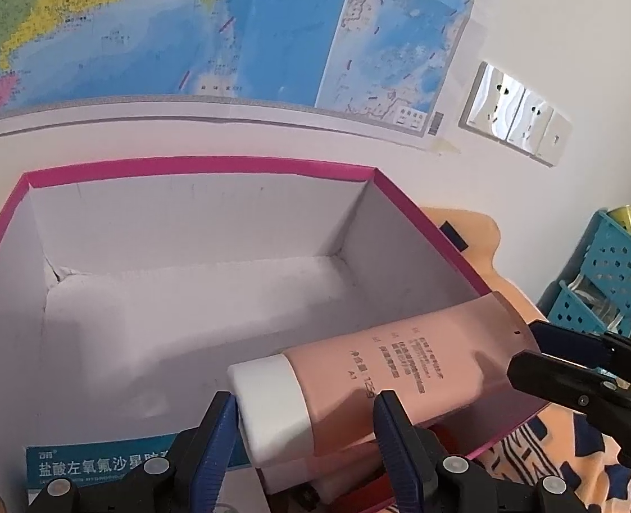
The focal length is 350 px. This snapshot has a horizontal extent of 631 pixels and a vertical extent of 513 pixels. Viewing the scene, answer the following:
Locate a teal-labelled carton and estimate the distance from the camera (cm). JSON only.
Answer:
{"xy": [92, 469], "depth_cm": 10.6}

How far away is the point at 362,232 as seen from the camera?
312mm

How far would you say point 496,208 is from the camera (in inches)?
17.98

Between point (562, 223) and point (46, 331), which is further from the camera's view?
point (562, 223)

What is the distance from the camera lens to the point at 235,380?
0.11 m

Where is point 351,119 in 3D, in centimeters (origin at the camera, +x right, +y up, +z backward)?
(3.3, 12.7, -30.2)

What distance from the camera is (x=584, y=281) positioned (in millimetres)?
661

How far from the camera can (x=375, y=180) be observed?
29.2 centimetres

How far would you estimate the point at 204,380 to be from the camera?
207 mm

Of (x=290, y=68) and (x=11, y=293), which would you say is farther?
(x=290, y=68)

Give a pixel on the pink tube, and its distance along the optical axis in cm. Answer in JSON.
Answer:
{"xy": [379, 376], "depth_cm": 12.6}

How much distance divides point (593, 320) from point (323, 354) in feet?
2.66

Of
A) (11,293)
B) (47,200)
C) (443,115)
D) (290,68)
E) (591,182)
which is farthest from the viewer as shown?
(591,182)

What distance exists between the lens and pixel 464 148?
0.37 meters

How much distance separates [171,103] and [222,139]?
2.12 inches

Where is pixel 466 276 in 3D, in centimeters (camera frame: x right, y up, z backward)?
(9.9, -1.1, -21.4)

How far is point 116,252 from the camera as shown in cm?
24.0

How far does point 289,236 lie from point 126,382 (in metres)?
0.18

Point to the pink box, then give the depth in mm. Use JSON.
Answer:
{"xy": [194, 166], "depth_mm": 230}

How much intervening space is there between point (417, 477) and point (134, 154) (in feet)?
0.92
